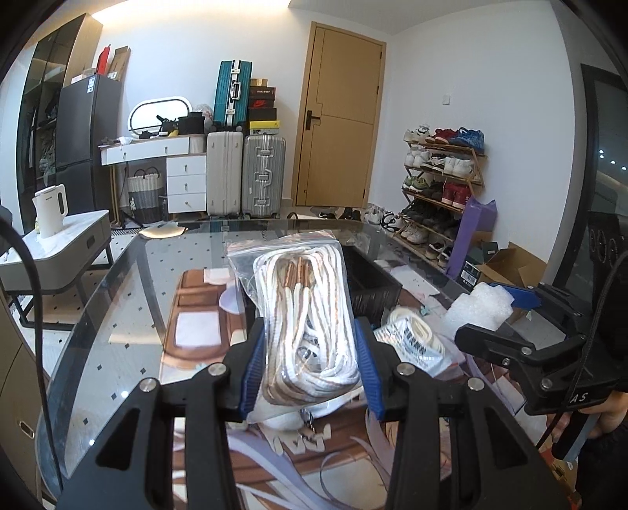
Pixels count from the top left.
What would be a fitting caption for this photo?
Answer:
A robotic gripper holds a bagged bundle of white cord above a glass table in a room with luggage and shoes.
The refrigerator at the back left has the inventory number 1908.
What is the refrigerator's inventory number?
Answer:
The refrigerator's inventory number is 1908.
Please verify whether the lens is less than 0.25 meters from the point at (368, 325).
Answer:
Yep.
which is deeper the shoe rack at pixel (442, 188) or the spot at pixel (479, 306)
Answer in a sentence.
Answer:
Depth comparison of the shoe rack at pixel (442, 188) and the spot at pixel (479, 306): the farther is the shoe rack.
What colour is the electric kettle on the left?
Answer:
The electric kettle is white.
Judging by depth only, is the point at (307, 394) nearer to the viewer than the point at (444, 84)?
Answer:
Yep.
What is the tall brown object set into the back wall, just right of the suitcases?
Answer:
It is a closed door with a dark handle.
